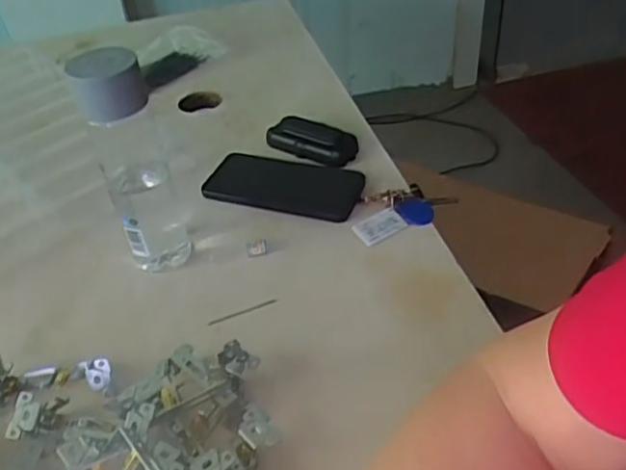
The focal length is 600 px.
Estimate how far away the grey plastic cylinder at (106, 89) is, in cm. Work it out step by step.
Edge pixels: (94, 49), (119, 119)
Actual size ≈ 5.7 cm
Size in pixels = sqrt((119 - 94)^2 + (119 - 49)^2) = 74 px
Depth = focal length * actual size / size in pixels = 600 * 5.7 / 74 = 46.2 cm
